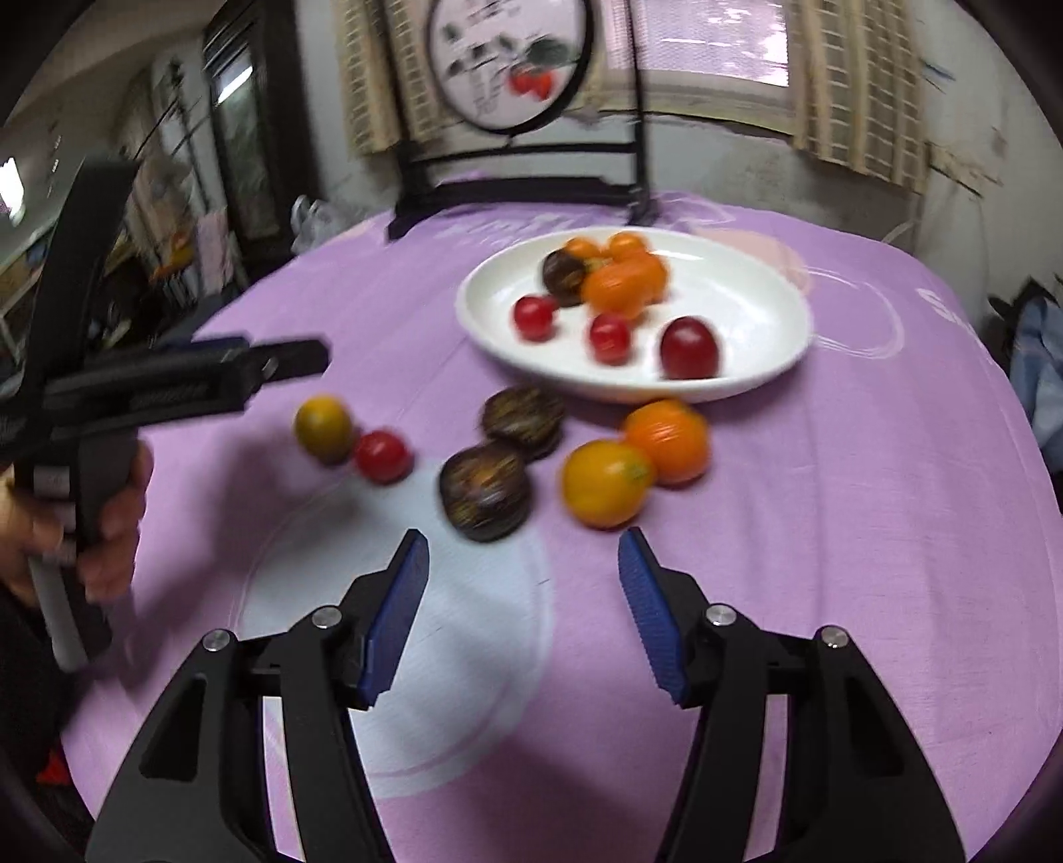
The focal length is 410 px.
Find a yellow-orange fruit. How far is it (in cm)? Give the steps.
Position in the image: (606, 483)
Edges: (583, 525), (625, 440)
Apparent span = √((625 − 583)² + (525 − 440)²) = 95 px
True span ≈ 4.0 cm
Depth = focal length × true span ÷ apparent span = 410 × 4.0 ÷ 95 = 17.3 cm
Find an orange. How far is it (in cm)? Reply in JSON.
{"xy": [668, 432], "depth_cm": 17.5}
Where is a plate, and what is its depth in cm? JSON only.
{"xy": [751, 286], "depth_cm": 28.4}
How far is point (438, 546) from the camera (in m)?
0.181
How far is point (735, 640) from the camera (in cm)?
6.5
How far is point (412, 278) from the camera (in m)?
0.387
